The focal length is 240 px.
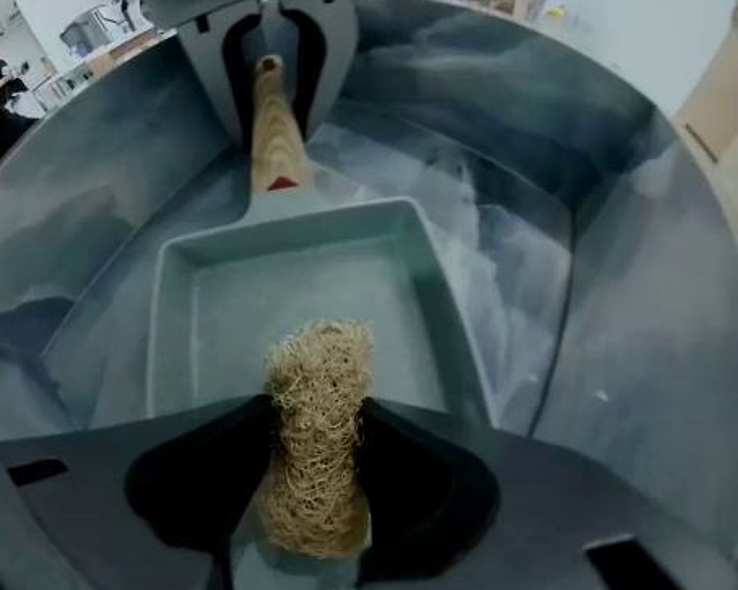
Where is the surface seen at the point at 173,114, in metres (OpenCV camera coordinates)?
(-0.147, -0.144, 0.124)

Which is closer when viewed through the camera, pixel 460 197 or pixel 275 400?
pixel 275 400

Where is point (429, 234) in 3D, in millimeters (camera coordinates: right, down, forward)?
(35, -34, 139)

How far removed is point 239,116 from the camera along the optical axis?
0.409 ft

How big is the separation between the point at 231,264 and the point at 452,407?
0.17 m

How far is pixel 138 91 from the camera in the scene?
0.294 ft

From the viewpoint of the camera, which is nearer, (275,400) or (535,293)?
(275,400)

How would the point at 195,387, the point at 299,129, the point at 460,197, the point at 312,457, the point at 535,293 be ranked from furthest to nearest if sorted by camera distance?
the point at 460,197, the point at 535,293, the point at 299,129, the point at 195,387, the point at 312,457

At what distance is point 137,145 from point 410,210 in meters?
0.21

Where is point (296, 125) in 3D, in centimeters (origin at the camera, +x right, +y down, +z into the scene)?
(-4.7, -12.0, 14.6)

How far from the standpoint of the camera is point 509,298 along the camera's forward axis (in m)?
0.17

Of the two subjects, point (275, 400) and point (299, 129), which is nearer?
point (275, 400)

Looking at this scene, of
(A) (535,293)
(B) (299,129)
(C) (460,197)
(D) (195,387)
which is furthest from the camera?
(C) (460,197)

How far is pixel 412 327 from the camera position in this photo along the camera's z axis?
15.4 cm

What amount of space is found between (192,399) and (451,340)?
0.15 metres

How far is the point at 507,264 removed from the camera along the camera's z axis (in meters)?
0.18

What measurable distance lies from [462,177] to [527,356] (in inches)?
6.25

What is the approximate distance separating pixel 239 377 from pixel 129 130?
0.634 ft

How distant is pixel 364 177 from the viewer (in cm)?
19.6

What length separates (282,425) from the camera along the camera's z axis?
8.4cm

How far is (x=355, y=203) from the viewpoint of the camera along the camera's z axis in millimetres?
140

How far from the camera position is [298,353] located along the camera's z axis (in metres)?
0.09

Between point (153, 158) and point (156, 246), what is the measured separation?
7.4 cm
